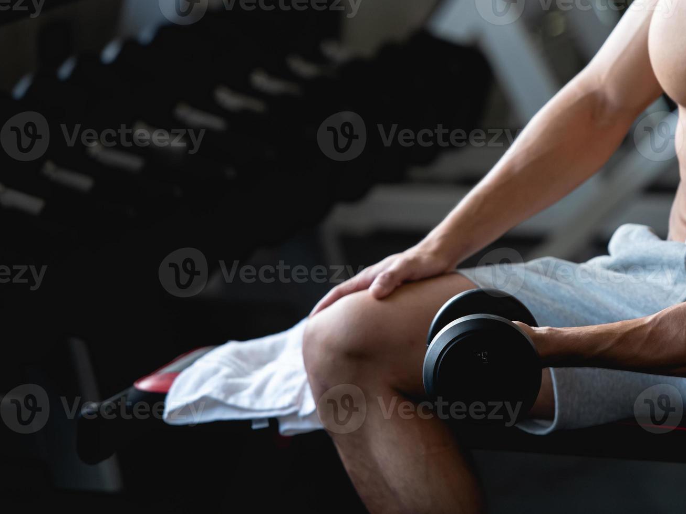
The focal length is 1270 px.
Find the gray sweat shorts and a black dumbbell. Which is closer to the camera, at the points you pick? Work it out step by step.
Gray sweat shorts: at (654, 291), depth ~ 170.6 cm
Black dumbbell: at (482, 354), depth ~ 135.0 cm
Compare the depths: 135.0 < 170.6
Answer: black dumbbell
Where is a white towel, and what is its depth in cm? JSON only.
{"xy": [248, 385], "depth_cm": 173.9}
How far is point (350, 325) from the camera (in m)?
1.606
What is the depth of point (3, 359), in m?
2.001
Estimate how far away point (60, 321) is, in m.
2.117
